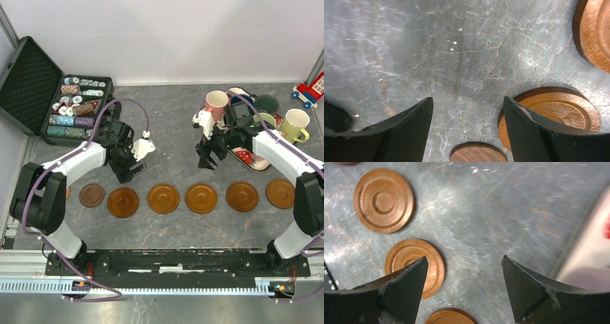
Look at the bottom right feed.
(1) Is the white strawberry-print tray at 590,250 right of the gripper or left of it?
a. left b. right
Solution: b. right
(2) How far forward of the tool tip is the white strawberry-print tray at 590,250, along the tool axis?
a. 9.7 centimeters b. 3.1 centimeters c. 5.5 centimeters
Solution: c. 5.5 centimeters
